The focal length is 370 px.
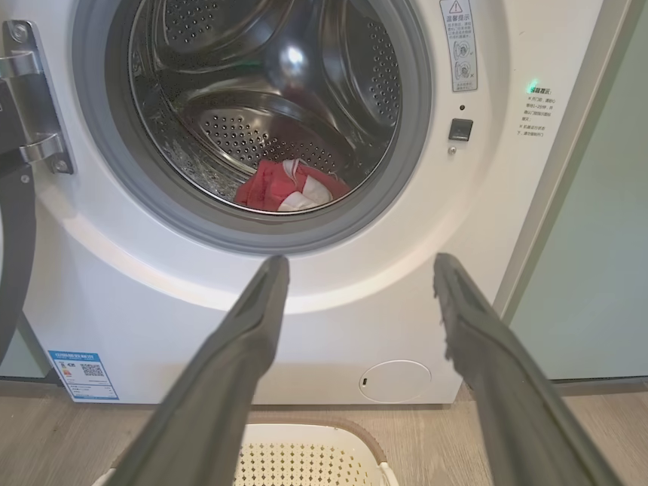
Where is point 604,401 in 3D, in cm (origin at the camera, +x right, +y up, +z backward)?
(53.4, -30.8, -65.1)

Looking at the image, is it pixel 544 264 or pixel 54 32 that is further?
pixel 544 264

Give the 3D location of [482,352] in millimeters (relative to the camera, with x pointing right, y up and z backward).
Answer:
(32, -22, -72)

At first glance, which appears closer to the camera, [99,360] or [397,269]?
[397,269]

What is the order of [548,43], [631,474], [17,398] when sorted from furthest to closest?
[17,398] > [631,474] > [548,43]

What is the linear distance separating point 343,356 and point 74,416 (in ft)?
1.485

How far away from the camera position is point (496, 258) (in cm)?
43.2

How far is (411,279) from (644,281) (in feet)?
1.115

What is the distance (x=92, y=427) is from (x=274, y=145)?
0.553 metres

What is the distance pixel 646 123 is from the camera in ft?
1.097

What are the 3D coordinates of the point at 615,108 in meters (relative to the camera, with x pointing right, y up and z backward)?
(0.292, 0.135, -0.328)

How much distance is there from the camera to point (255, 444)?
48.4 cm

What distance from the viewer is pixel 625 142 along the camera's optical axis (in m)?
0.347

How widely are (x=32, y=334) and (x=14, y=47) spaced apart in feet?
1.246

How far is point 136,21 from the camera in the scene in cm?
34.2

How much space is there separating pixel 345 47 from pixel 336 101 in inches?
3.89

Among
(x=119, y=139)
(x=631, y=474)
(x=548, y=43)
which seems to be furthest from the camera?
(x=631, y=474)

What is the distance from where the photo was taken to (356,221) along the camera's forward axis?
1.419 ft

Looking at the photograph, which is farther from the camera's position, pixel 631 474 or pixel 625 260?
pixel 631 474

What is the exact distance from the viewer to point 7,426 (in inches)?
24.95

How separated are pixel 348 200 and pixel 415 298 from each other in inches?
6.08

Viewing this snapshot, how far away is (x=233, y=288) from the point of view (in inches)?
19.38

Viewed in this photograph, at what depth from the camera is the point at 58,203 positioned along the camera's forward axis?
1.384 feet
